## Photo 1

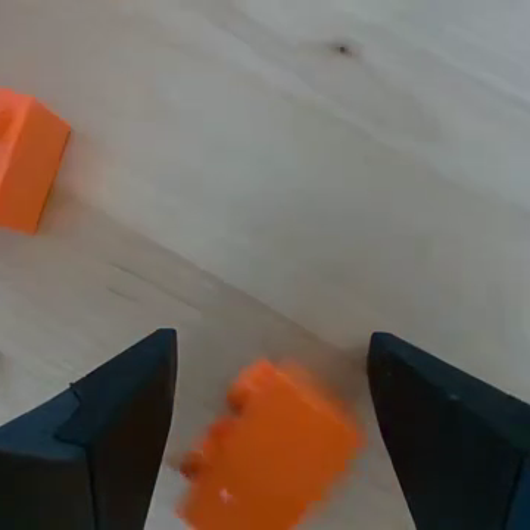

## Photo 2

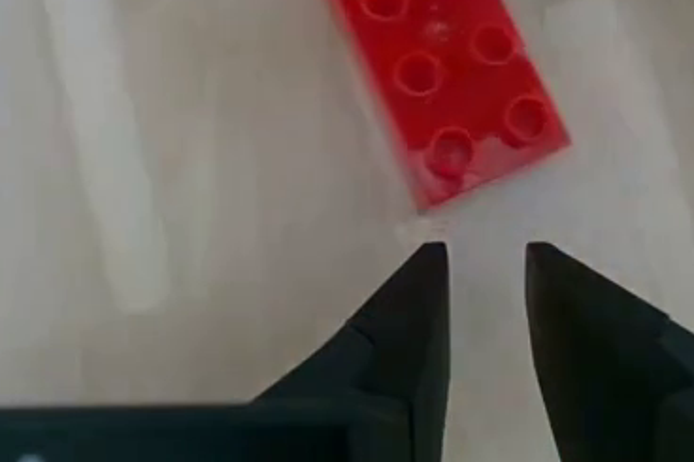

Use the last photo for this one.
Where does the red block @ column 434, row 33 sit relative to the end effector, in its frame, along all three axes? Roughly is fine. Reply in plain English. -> Along the gripper's own axes, the red block @ column 434, row 33 is offset from the fingertips by 10 mm to the left, 39 mm up and 31 mm forward.
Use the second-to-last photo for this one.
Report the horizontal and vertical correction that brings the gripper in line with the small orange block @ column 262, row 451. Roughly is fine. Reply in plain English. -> The horizontal and vertical correction to target the small orange block @ column 262, row 451 is 3 mm to the left and 15 mm down.
